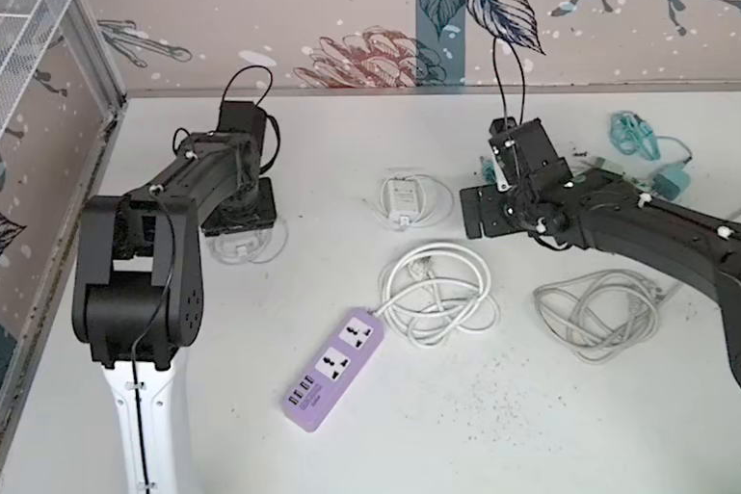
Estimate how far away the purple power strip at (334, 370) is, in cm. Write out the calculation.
Edges: (295, 429), (373, 312)
True size: about 17.2 cm
Apparent size = sqrt((373 - 295)^2 + (429 - 312)^2) = 141 px
Focal length: about 700 px
Distance = focal length * true size / apparent size = 700 * 17.2 / 141 = 85.4 cm
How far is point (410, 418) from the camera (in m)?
0.869
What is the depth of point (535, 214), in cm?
74.4
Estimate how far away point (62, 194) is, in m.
1.154
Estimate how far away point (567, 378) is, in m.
0.907
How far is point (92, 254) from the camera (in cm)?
58.6
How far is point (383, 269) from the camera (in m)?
1.003
